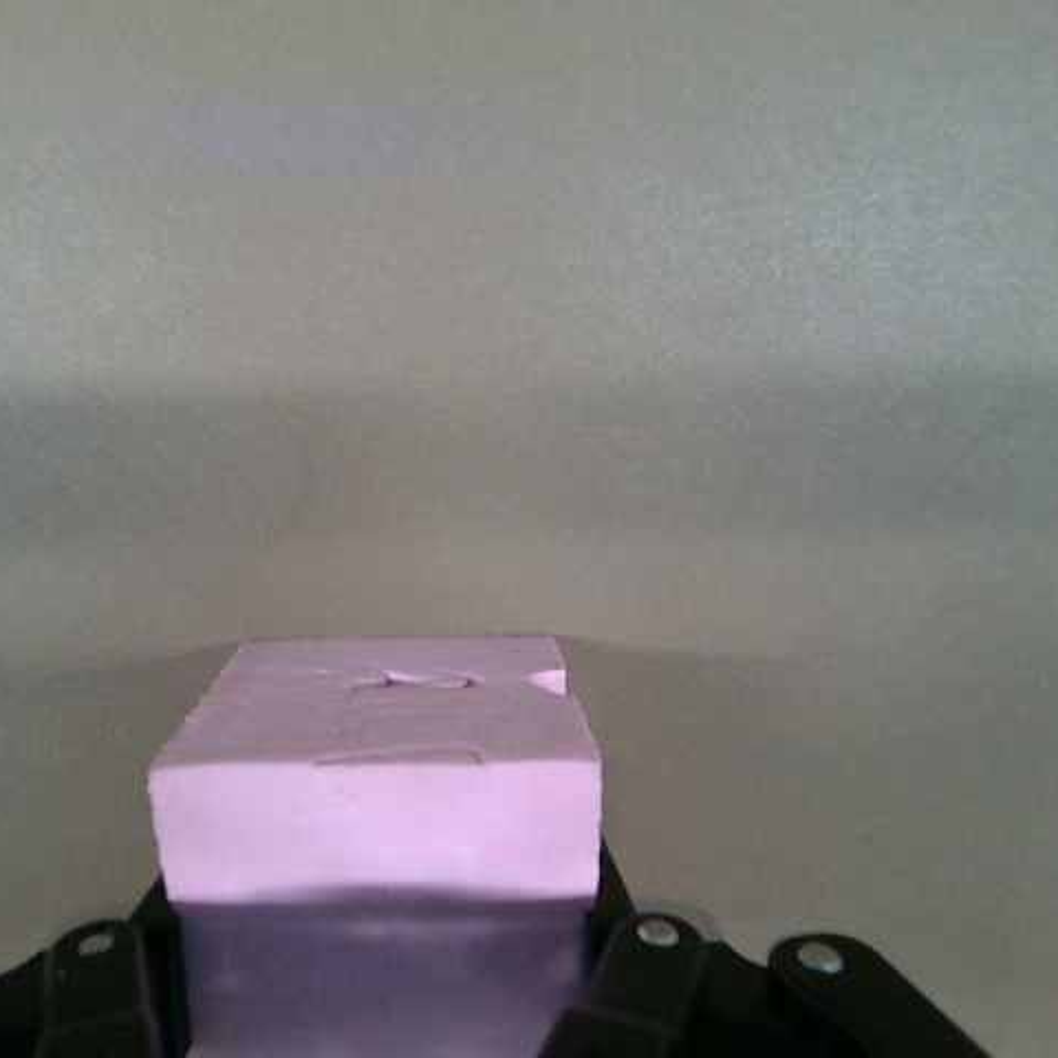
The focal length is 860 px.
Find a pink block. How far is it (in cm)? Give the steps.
Position in the image: (353, 770)
Edge pixels: (150, 771), (598, 771)
Span in pixels = 598 - 150 = 448 px
Actual span: about 5.9 cm
Depth = focal length * actual span / span in pixels = 860 * 5.9 / 448 = 11.3 cm
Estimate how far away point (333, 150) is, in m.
0.16
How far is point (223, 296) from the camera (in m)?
0.16
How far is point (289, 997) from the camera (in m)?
0.12
